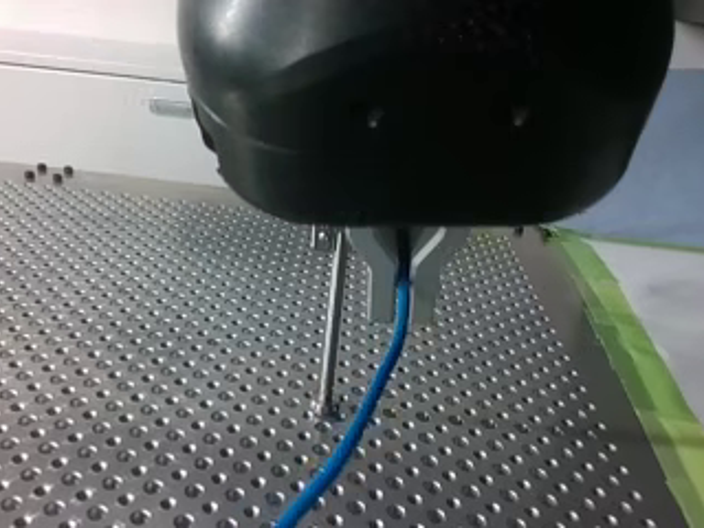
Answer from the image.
Does pixel (656, 416) appear closer to the camera than pixel (236, 498) in this picture? -> no
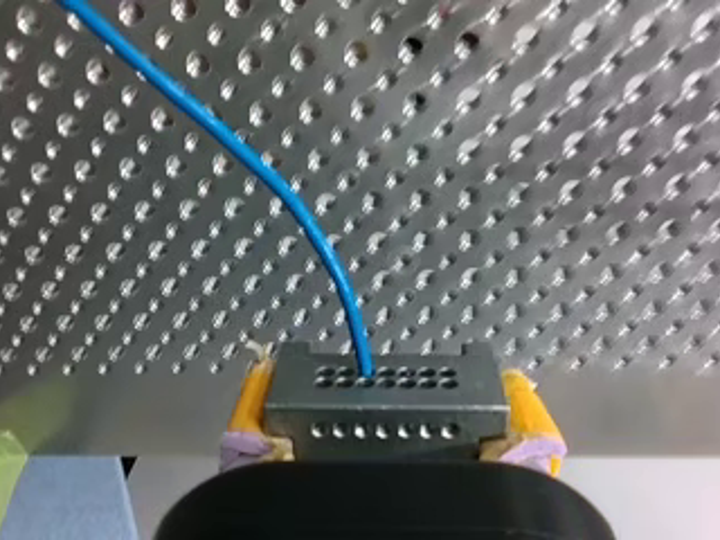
Does pixel (113, 25) appear closer to the camera than pixel (689, 401) in this picture? -> yes
